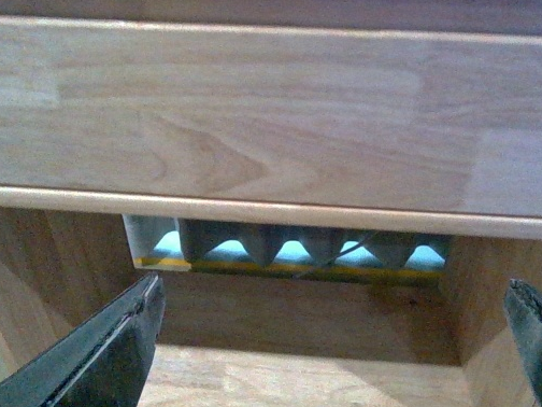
Which is the closer of the two, the spot at x=323, y=132 or the spot at x=59, y=228? Answer: The spot at x=323, y=132
dist the spot at x=126, y=183 to the spot at x=57, y=229, in mm? Answer: 268 millimetres
From where the camera is, is the spot at x=126, y=183 the more distant one compared to the spot at x=180, y=403? Return a boolean. Answer: False
